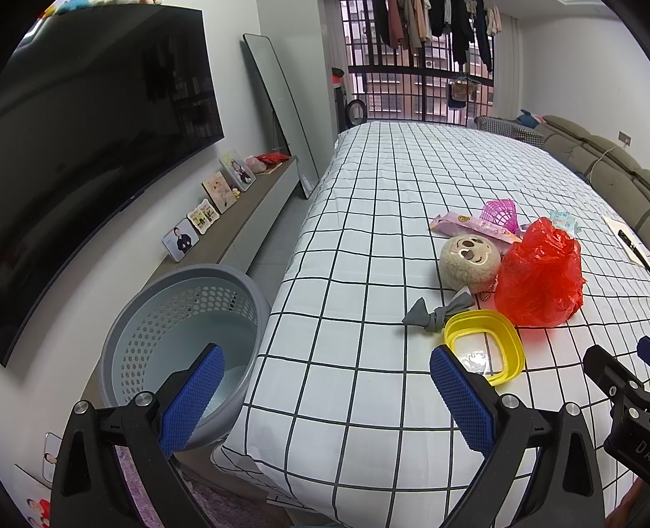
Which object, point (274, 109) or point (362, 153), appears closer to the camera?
point (362, 153)

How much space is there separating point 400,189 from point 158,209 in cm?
99.1

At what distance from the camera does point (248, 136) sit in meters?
1.632

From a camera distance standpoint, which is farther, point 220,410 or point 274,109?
point 274,109

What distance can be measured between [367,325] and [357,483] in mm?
134

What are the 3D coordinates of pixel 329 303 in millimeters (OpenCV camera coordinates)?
(4, 37, 242)

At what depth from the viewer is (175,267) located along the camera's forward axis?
912mm

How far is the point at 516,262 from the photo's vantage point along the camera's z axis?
0.168 metres

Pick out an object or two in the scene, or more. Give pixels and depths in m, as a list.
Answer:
- yellow lid (510, 339): 0.173 m
- round plush toy (470, 262): 0.209 m
- grey bow (437, 314): 0.198 m
- bed (370, 228): 0.332 m
- red plastic bag (539, 279): 0.150 m
- grey basket (131, 325): 0.302 m

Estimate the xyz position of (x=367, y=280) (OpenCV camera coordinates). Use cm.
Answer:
(4.3, 1.7, 26.0)

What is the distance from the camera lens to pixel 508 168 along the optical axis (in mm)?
510

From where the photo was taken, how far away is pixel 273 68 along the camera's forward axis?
62.25 inches

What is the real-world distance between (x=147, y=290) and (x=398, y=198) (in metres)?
0.421

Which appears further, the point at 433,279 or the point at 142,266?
the point at 142,266

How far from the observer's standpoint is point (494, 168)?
0.505m

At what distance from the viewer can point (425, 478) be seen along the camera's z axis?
0.115 meters

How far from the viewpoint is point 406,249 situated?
0.960 feet

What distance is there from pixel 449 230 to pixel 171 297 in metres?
0.417
